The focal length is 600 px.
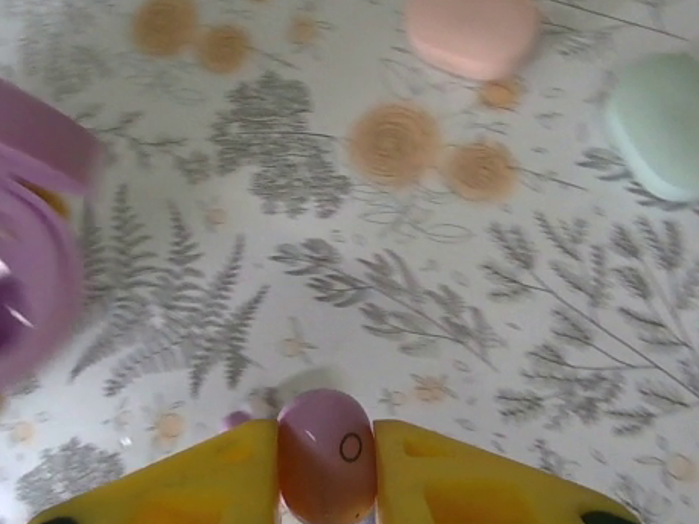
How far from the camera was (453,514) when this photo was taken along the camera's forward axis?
7.5cm

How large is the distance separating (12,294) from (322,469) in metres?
0.059

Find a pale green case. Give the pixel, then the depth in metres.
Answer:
[678, 125], 0.229 metres

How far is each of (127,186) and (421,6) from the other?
17.0 centimetres

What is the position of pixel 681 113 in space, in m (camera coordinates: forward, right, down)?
(0.229, 0.127, -0.057)

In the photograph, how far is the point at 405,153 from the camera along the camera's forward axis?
275 mm

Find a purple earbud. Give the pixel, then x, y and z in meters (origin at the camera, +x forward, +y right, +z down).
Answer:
(326,456), at (0.088, -0.003, 0.028)

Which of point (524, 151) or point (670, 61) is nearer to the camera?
point (670, 61)

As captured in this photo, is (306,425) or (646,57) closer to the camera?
(306,425)

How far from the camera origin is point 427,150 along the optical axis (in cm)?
27.3

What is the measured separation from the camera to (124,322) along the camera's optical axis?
289 mm

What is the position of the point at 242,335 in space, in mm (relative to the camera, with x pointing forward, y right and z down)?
(276, -50, 34)

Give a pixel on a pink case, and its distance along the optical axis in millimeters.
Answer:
(471,23), 252 millimeters

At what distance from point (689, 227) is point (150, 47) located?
10.84 inches

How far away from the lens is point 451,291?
0.261 m

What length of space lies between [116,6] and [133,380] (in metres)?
0.206

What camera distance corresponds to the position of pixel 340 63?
0.289 m

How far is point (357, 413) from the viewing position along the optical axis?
0.092 m

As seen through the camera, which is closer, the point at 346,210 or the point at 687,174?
the point at 687,174

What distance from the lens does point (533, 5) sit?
249 mm
